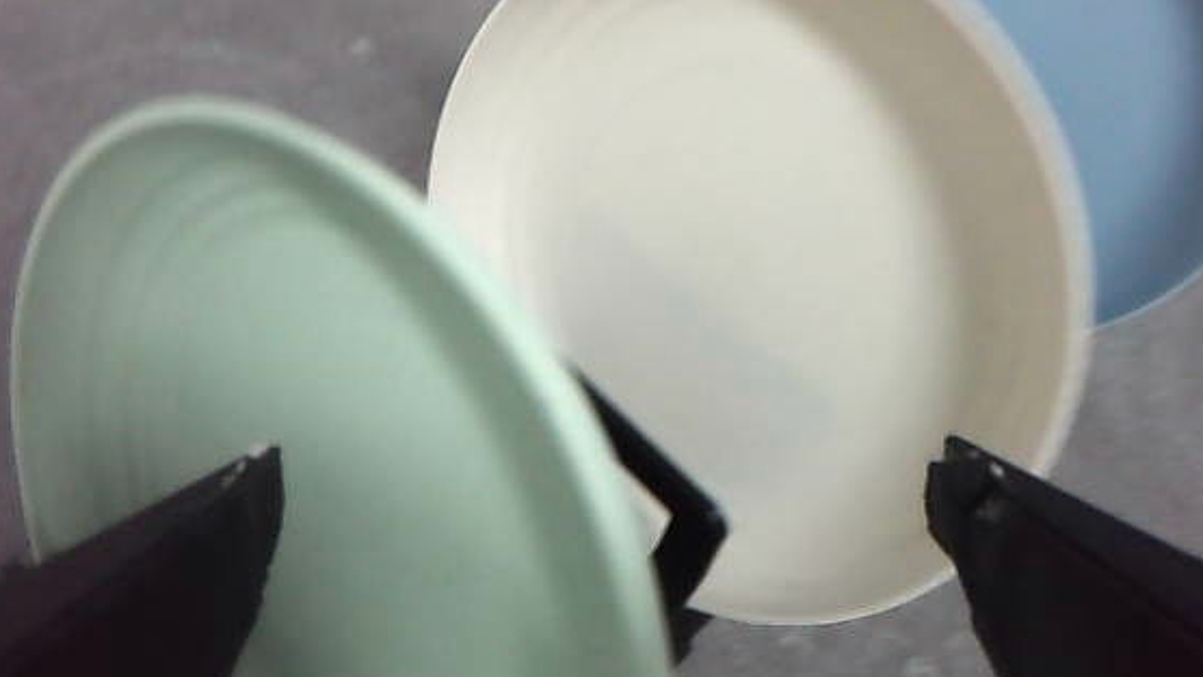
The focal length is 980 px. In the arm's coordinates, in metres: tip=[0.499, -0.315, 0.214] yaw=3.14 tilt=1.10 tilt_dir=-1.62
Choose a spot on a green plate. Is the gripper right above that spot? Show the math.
Green plate: at (236, 286)
Where the gripper would land: (583, 640)
Error right in the picture ≈ -0.078 m
Error up in the picture ≈ 0.077 m
Picture right, in the arm's axes = (cos(yaw), sin(yaw)) = (cos(3.14), sin(3.14)) = (-1.000, 0.002)
Picture up, in the arm's axes = (-sin(yaw), cos(yaw)) = (-0.002, -1.000)
Move = error right * picture right + error up * picture up = -0.078 * (-1.000, 0.002) + 0.077 * (-0.002, -1.000) = (0.078, -0.077) m
New position = tip + move = (0.499, -0.315) + (0.078, -0.077) = (0.577, -0.392) m
Length of the move = sqrt(0.078^2 + (-0.077)^2) = 0.110 m
Lined up (within 0.02 m)? 0.110 >= 0.02, so no
